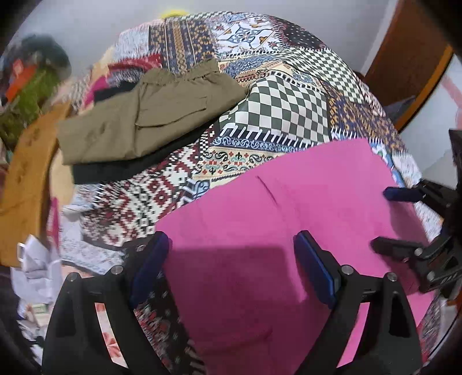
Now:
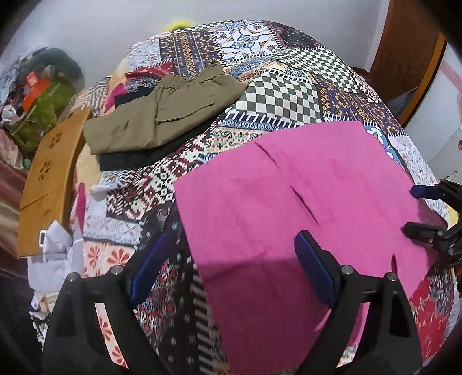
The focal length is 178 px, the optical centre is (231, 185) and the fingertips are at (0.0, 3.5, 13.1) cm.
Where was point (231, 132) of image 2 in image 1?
[227, 153]
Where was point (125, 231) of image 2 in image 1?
[103, 260]
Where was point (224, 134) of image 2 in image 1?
[218, 156]
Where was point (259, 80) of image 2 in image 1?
[264, 85]
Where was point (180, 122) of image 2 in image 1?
[164, 129]
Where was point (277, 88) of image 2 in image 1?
[284, 97]
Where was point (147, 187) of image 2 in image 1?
[125, 209]
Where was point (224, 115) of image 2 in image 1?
[219, 128]
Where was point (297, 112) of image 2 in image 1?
[305, 127]
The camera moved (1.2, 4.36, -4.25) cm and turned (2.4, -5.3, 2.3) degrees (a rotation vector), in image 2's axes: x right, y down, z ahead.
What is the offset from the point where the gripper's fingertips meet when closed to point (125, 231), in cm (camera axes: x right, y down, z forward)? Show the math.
Same point in image 1: (103, 260)
Lens distortion: too large to triangulate
Depth by eye: about 23.1 cm
Right of the camera: about -16.3 cm
Down from the camera: about 7.1 cm
Offset = (right, down, depth) - fingertips = (-16.3, 7.1, 23.1) - (0.0, 3.5, 13.1) = (-16.3, 3.6, 10.0) cm
If I closed now, would that point be between the fingertips? no
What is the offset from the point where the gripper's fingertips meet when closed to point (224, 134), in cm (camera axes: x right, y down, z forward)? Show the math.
Same point in image 1: (218, 156)
Lens distortion: small
Without the rotation = (218, 156) rotated by (-2.4, 5.3, -2.3) degrees = (234, 164)
Disparity in y = 164 - 134 = 30 px
Pixels from centre = 164 - 185 = -21 px
Depth = (focal length * move down - pixels from centre * move ahead) / disparity = (178 * 4.36 - (-21) * (-4.25)) / 30 = (776.08 - 89.25) / 30 = 686.83 / 30 = 22.9 cm
Right of the camera: about -1.0 cm
Down from the camera: about -6.7 cm
Offset = (right, down, depth) - fingertips = (-1.0, -6.7, 22.9) - (0.0, 3.5, 13.1) = (-1.0, -10.2, 9.8) cm
If I closed now, would that point be between the fingertips? no
